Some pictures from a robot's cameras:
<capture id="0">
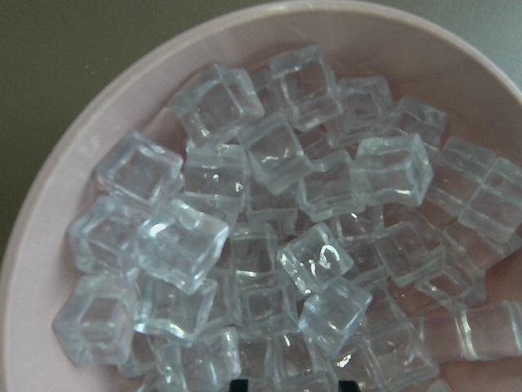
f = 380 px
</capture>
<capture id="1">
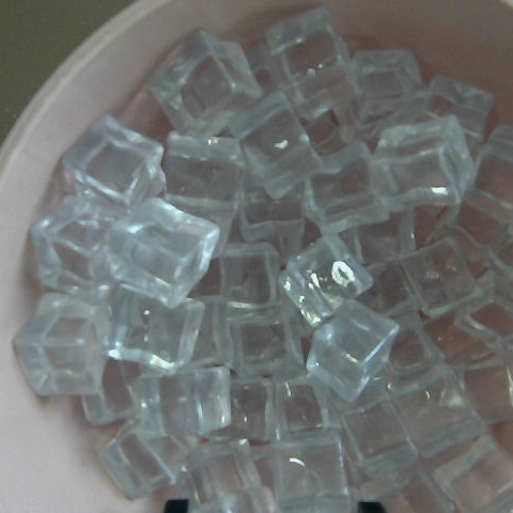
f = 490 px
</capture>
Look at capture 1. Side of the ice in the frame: left.
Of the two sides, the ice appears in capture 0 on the left.
